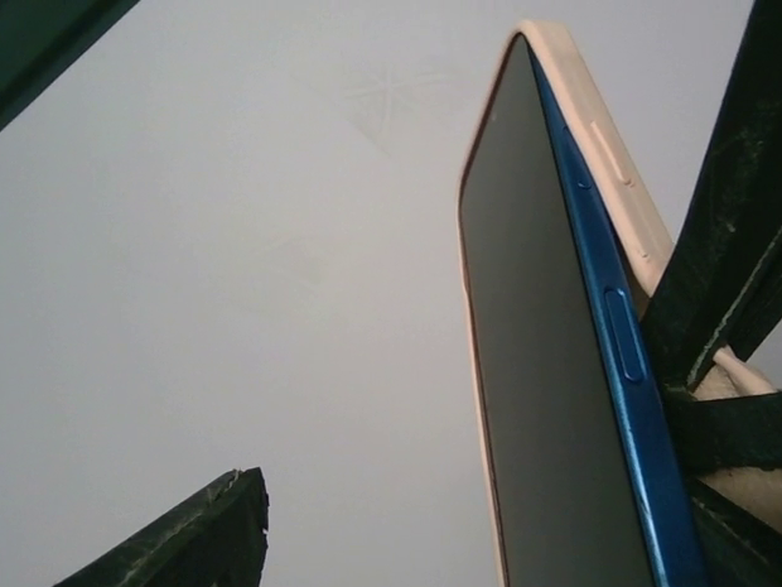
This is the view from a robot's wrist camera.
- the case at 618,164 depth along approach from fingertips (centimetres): 3.5
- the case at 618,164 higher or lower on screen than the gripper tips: higher
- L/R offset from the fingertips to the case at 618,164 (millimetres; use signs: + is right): 32
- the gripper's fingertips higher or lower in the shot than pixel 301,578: higher
